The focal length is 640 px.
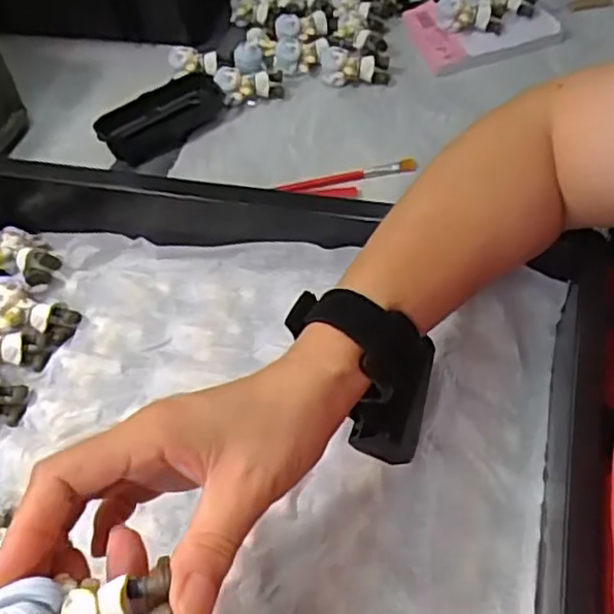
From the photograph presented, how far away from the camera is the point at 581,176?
1.046 feet

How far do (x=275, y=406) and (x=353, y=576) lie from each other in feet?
0.410

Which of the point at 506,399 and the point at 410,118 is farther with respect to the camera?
the point at 410,118

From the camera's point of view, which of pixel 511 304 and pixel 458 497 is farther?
pixel 511 304

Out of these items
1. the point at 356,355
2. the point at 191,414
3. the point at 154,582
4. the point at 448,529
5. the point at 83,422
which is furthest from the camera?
the point at 83,422

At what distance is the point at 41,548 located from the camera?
9.19 inches

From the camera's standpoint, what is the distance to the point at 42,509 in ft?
0.772

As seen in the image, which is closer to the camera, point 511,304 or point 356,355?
point 356,355

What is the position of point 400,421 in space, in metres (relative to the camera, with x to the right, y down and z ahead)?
(0.049, 0.059, 0.326)

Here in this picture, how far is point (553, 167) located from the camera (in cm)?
32.3

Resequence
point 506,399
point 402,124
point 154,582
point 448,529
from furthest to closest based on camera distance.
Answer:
point 402,124 → point 506,399 → point 448,529 → point 154,582

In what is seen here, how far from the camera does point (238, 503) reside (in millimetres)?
247

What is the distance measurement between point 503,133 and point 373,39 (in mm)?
319

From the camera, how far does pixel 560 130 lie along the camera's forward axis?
12.60 inches

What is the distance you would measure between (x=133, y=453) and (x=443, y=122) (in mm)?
447

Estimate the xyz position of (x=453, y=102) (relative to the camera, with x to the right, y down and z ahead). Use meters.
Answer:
(0.135, -0.186, 0.587)

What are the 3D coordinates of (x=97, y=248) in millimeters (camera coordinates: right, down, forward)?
(-154, -43, 502)

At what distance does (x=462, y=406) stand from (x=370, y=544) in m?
0.098

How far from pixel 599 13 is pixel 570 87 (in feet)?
1.040

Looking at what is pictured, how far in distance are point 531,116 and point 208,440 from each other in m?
0.232

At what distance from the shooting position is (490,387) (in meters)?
0.383

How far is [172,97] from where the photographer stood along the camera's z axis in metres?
0.614

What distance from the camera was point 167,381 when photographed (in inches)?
16.90
